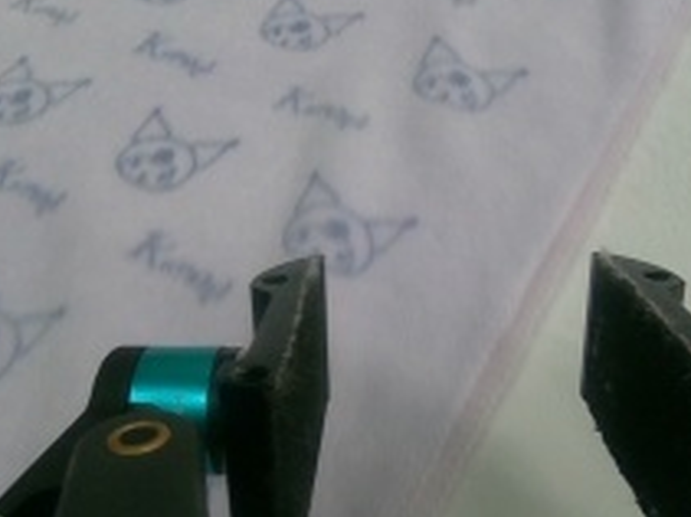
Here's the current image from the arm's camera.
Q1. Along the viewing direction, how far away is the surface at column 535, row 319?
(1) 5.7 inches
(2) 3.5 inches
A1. (1) 5.7 inches

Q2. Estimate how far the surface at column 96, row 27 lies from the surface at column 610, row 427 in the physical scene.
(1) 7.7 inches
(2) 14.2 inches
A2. (1) 7.7 inches

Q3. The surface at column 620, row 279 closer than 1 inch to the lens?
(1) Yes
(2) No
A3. (2) No

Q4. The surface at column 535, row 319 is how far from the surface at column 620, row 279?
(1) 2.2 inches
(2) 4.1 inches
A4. (1) 2.2 inches

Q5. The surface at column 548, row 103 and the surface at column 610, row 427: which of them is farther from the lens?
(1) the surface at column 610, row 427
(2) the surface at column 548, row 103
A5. (2) the surface at column 548, row 103

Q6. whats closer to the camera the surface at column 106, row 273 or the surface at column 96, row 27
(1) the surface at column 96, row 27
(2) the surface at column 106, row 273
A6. (2) the surface at column 106, row 273

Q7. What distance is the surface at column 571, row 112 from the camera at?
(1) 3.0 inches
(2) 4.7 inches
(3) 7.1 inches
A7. (3) 7.1 inches

